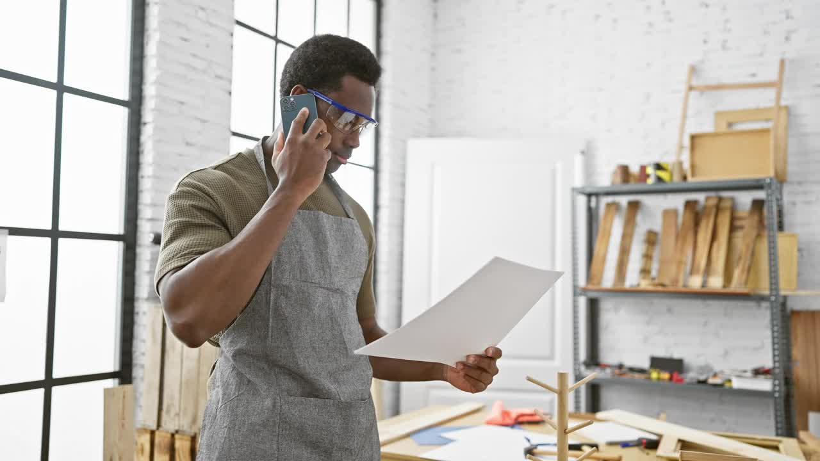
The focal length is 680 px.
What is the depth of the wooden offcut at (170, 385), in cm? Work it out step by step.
Opposite edges: (174, 337), (169, 430)
Physical span ≈ 34.0 cm
Span in pixels = √((174 - 169)² + (430 - 337)²) = 93 px
Depth = focal length × physical span / span in pixels = 680 × 34.0 / 93 = 248.6 cm
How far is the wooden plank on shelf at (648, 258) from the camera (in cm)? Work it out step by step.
Opposite edges: (651, 229), (645, 286)
Physical span ≈ 34.9 cm
Span in pixels = √((651 - 645)² + (286 - 229)²) = 57 px
Depth = focal length × physical span / span in pixels = 680 × 34.9 / 57 = 416.4 cm
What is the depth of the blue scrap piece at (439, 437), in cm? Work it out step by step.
Opposite edges: (411, 439), (469, 427)
Physical span ≈ 19.0 cm
Span in pixels = √((469 - 411)² + (439 - 427)²) = 59 px
Depth = focal length × physical span / span in pixels = 680 × 19.0 / 59 = 219.0 cm
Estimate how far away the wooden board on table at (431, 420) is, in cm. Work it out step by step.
Opposite edges: (379, 440), (481, 403)
Physical span ≈ 38.1 cm
Span in pixels = √((481 - 379)² + (440 - 403)²) = 109 px
Depth = focal length × physical span / span in pixels = 680 × 38.1 / 109 = 237.7 cm
